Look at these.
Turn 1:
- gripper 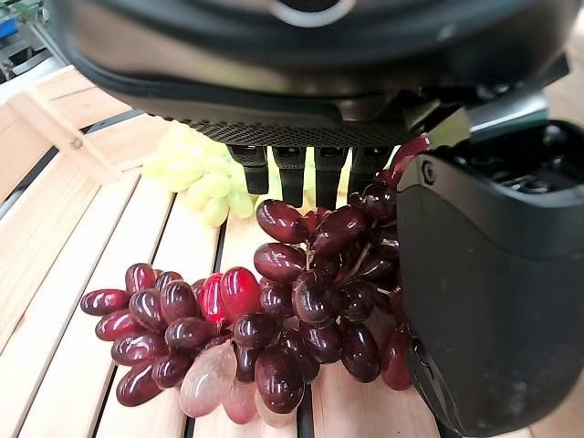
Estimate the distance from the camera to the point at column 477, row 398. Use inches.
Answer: 2.9
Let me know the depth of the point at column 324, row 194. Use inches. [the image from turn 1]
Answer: 5.8
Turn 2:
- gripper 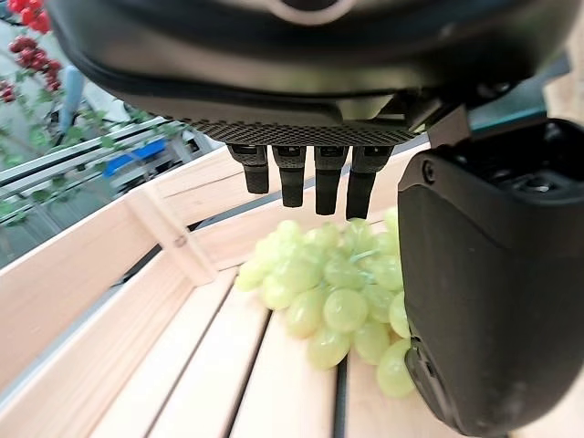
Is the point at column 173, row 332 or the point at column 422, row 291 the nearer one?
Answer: point at column 422, row 291
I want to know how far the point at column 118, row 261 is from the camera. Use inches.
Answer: 11.7
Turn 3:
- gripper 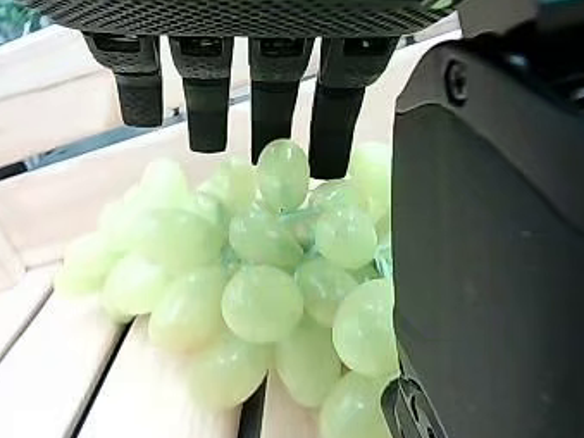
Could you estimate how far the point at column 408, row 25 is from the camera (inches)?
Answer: 3.2
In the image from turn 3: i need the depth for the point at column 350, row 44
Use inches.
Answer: 5.1
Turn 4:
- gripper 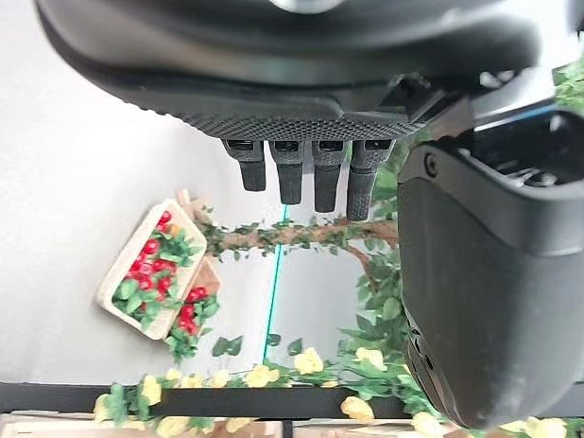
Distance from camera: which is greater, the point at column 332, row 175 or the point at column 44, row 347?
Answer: point at column 44, row 347
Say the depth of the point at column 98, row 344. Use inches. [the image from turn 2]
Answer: 10.0
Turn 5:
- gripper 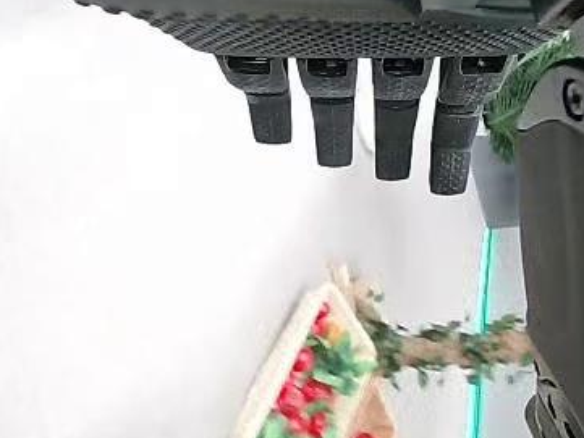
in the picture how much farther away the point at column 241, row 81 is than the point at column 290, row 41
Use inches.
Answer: 2.0
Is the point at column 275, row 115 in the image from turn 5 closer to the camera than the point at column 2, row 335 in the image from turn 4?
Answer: yes
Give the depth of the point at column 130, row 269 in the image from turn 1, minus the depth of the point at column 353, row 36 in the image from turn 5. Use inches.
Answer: 3.9
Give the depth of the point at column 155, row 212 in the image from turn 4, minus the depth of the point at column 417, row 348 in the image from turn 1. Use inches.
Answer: 43.2
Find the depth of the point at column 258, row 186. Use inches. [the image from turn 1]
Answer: 6.0
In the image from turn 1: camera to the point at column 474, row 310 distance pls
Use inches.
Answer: 2.5
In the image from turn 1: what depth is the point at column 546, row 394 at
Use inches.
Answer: 2.5
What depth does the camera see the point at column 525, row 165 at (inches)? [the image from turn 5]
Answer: 3.5
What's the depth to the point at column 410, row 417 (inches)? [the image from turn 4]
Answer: 11.3
